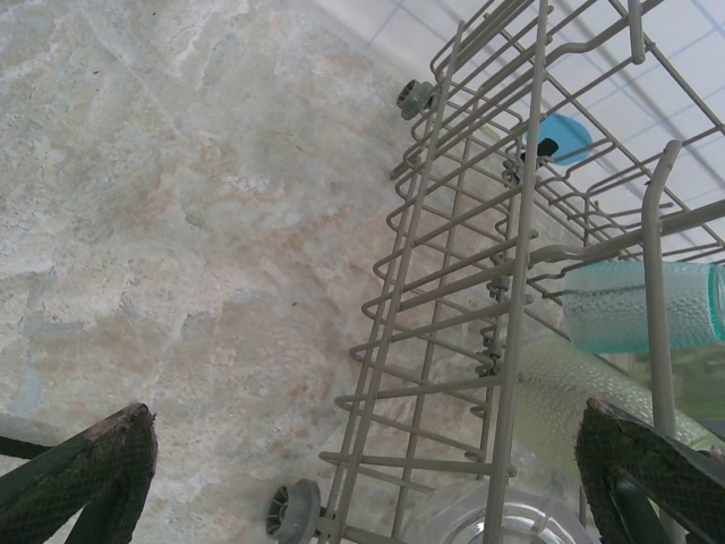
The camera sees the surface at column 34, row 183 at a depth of 0.23 meters.
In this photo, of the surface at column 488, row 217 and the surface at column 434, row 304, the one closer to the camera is the surface at column 434, row 304.
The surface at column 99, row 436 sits 0.08 meters from the camera.
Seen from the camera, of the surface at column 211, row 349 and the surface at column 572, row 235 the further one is the surface at column 572, row 235.
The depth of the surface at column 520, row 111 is 0.48 meters.
